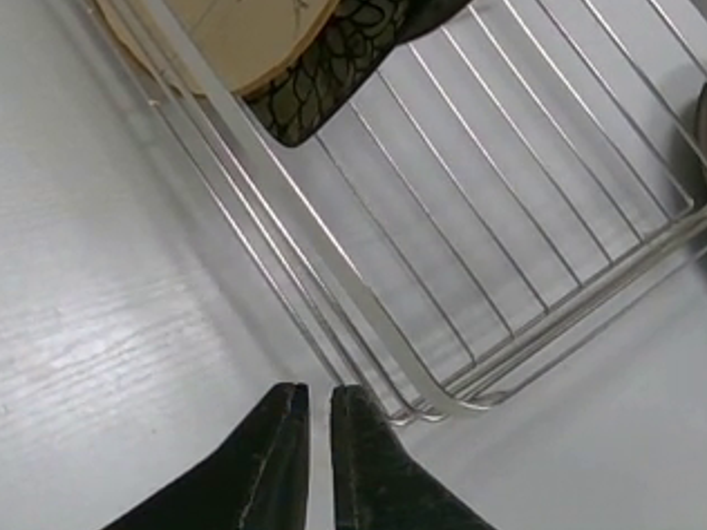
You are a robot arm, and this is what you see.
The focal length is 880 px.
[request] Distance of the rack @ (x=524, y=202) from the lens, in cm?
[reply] 52.7cm
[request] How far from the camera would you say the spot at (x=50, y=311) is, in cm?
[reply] 38.9cm
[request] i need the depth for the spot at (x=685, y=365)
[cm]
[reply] 52.7cm
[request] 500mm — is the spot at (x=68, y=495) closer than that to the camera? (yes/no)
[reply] yes
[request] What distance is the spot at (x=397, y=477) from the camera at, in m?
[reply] 0.099m
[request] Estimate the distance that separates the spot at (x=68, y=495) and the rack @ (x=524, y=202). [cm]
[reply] 30.8cm
